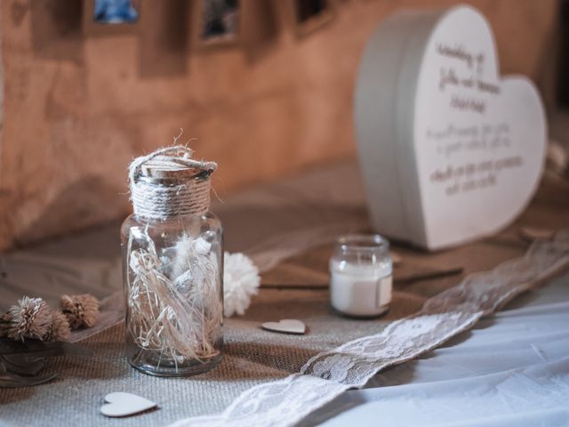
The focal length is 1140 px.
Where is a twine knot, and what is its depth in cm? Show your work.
Position in the image: (170, 183)
Edges: (130, 189), (209, 179)
Size in pixels = √((209 − 130)² + (189 − 179)²) = 80 px
Real size ≈ 5.5 cm
Distance = focal length × real size ÷ size in pixels = 1140 × 5.5 ÷ 80 = 78.4 cm
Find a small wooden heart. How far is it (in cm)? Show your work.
Position in the image: (125, 405)
Edges: (100, 406), (156, 403)
Size in pixels = √((156 − 100)² + (406 − 403)²) = 56 px
Real size ≈ 3.6 cm
Distance = focal length × real size ÷ size in pixels = 1140 × 3.6 ÷ 56 = 73.3 cm
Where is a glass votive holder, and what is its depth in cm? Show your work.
Position in the image: (361, 275)
Edges: (360, 316), (361, 234)
Size in pixels = √((361 − 360)² + (316 − 234)²) = 82 px
Real size ≈ 6.4 cm
Distance = focal length × real size ÷ size in pixels = 1140 × 6.4 ÷ 82 = 89.0 cm
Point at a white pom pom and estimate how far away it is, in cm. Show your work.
Position in the image: (238, 283)
Edges: (236, 312), (241, 253)
Size in pixels = √((241 − 236)² + (312 − 253)²) = 59 px
Real size ≈ 4.6 cm
Distance = focal length × real size ÷ size in pixels = 1140 × 4.6 ÷ 59 = 88.9 cm
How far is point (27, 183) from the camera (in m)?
1.043
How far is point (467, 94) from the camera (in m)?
1.069
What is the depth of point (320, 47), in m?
1.371
